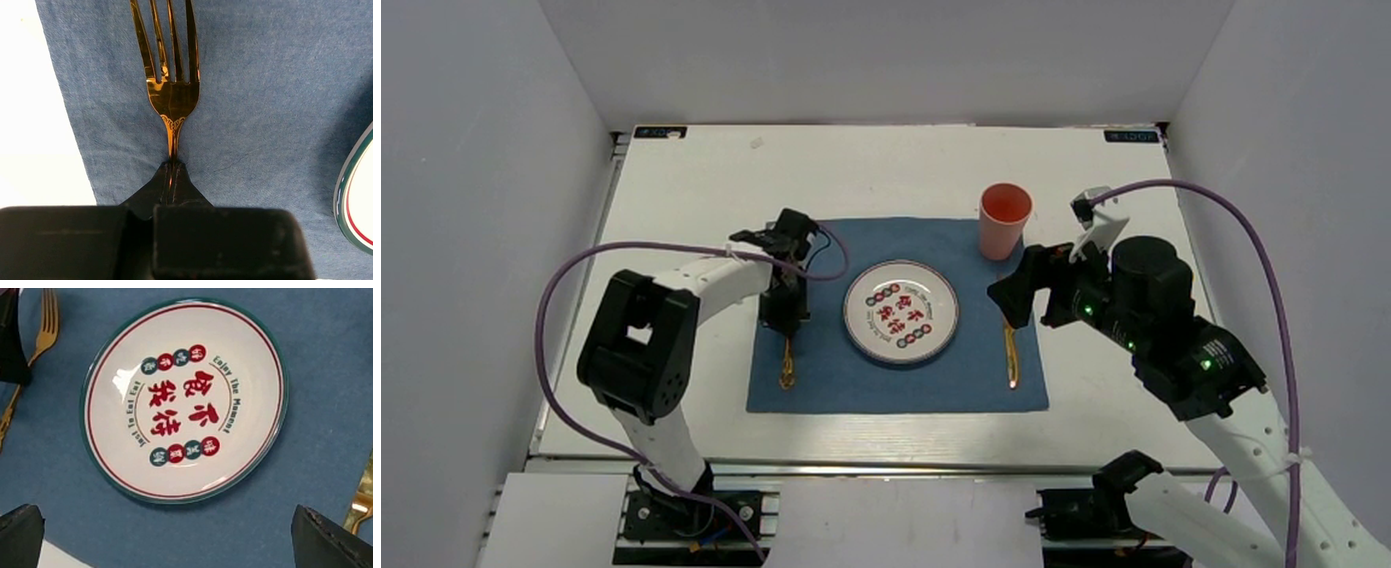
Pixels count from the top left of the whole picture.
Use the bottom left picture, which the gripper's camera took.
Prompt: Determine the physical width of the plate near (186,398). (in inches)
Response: 7.6

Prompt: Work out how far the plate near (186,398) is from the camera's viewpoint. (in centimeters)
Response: 44.8

